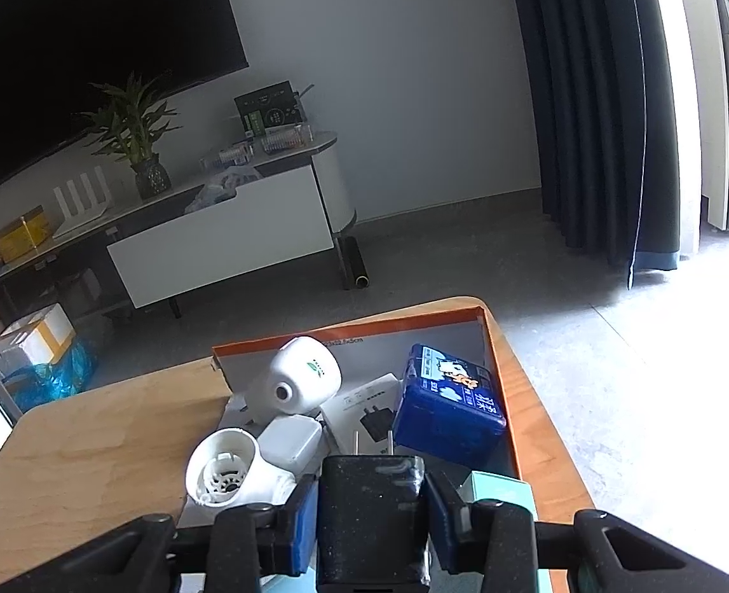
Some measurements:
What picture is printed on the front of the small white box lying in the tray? It shows a black plug-in adapter with two prongs.
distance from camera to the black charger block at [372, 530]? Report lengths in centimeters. about 10.8 centimeters
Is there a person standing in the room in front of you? No, nobody is in view.
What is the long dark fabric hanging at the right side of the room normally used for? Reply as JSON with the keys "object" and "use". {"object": "curtain", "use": "covering a window to block light and give privacy"}
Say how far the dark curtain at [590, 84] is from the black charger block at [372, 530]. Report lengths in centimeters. about 122.2 centimeters
